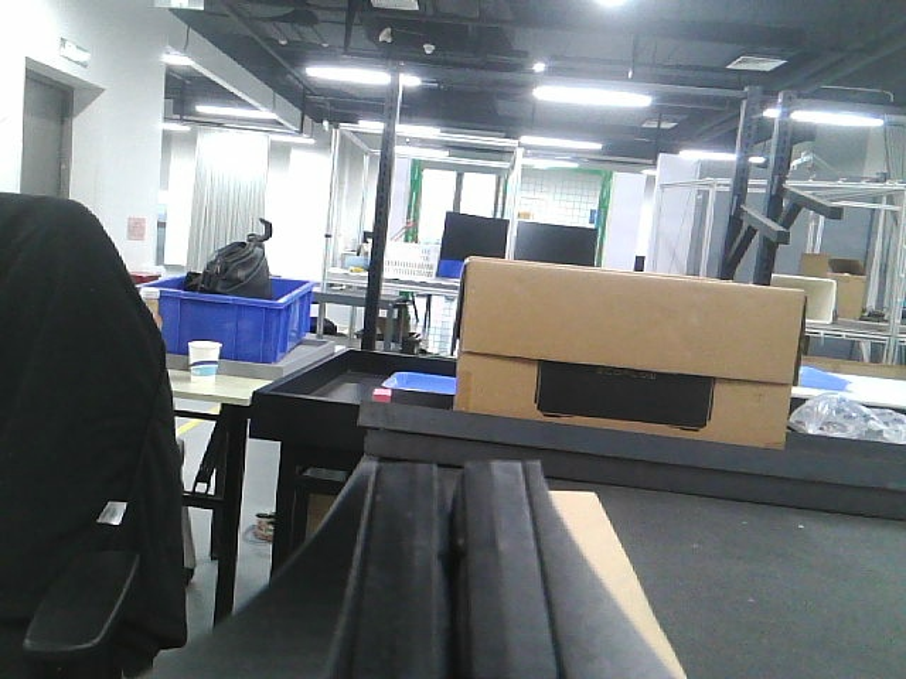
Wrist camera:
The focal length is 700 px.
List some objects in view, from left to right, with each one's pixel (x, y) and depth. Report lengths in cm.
1. black office chair: [92, 576]; 82.1 cm
2. white paper cup: [203, 355]; 156.3 cm
3. black backpack: [238, 269]; 172.5 cm
4. blue plastic crate: [252, 330]; 166.2 cm
5. black plastic tray: [317, 405]; 140.8 cm
6. flat cardboard sheet: [583, 514]; 49.9 cm
7. large brown cardboard box: [664, 355]; 97.8 cm
8. clear plastic bag: [833, 415]; 170.6 cm

